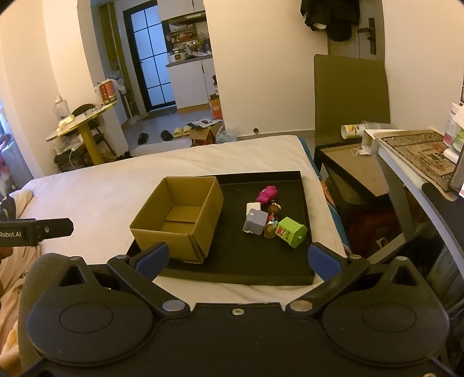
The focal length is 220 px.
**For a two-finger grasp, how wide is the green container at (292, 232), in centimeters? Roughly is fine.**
6 cm

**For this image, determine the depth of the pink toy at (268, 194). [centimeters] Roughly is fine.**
56 cm

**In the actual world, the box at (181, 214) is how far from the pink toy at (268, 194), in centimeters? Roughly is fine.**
24 cm

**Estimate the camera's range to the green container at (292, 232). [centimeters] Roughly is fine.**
43 cm

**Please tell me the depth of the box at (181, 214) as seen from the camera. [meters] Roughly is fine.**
0.57 m

